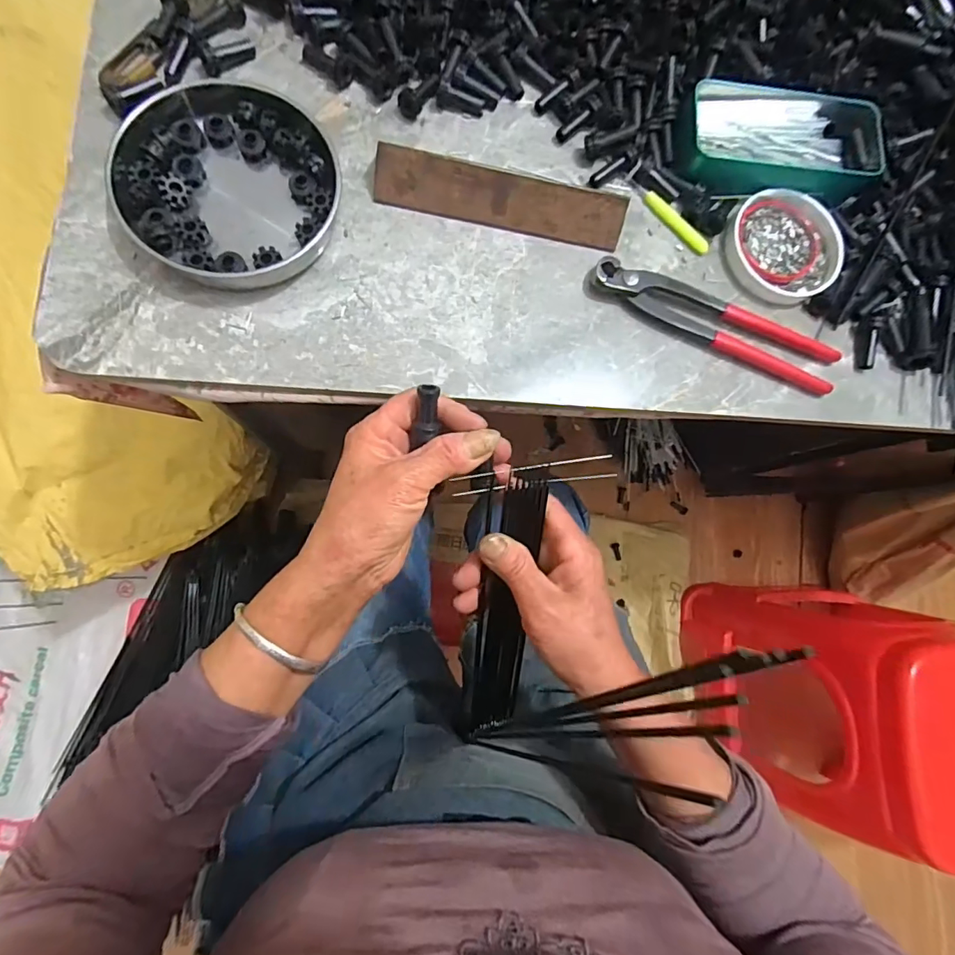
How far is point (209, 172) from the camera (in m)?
0.32
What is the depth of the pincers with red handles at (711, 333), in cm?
36.8
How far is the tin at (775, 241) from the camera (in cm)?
38.4
